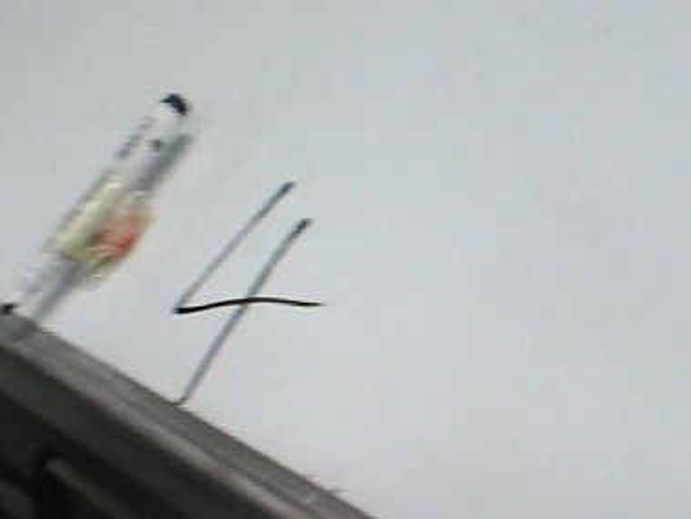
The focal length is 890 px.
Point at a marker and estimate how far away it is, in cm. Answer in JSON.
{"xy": [98, 233], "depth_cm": 42.4}
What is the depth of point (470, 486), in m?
0.302
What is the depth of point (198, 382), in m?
0.376
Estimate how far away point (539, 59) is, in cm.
35.7
